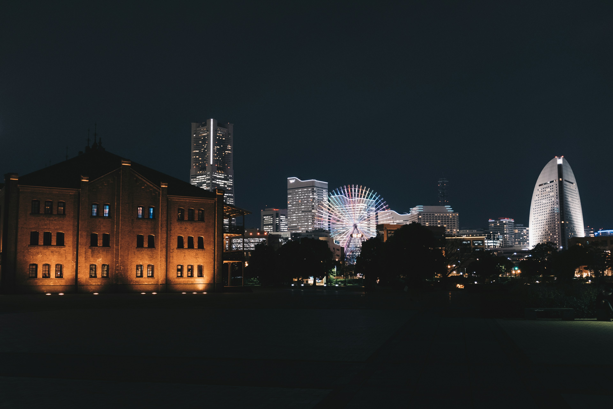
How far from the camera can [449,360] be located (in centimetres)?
1149

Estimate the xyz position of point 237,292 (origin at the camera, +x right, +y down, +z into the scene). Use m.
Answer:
(-7.55, 9.62, 55.22)

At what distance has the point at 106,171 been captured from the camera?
54906 mm

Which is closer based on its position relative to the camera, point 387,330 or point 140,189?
point 387,330

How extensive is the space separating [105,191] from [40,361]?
44.9 meters

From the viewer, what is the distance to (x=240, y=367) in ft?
34.9

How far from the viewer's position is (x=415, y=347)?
13.8 m

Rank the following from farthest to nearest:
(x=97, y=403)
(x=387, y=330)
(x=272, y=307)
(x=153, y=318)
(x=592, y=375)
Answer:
(x=272, y=307) → (x=153, y=318) → (x=387, y=330) → (x=592, y=375) → (x=97, y=403)

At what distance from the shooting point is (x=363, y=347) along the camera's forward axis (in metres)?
13.4

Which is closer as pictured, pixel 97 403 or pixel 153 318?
pixel 97 403

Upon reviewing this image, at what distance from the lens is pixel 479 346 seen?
1381 centimetres

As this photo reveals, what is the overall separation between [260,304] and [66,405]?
2702cm

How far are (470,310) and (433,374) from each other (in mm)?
20635

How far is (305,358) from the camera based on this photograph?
11727mm

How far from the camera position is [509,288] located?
55.2 metres

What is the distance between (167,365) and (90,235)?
149ft

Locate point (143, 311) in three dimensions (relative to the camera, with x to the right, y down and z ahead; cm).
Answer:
(-856, 565, 2669)

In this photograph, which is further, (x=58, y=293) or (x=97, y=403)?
(x=58, y=293)

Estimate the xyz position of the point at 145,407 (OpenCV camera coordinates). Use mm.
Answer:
(-2336, 2934, 7340)

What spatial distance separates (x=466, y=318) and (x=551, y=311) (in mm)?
3715

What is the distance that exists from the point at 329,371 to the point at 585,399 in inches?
179

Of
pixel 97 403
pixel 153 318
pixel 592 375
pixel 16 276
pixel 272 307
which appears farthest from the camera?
pixel 16 276

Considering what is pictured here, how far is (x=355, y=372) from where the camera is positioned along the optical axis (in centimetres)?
1009
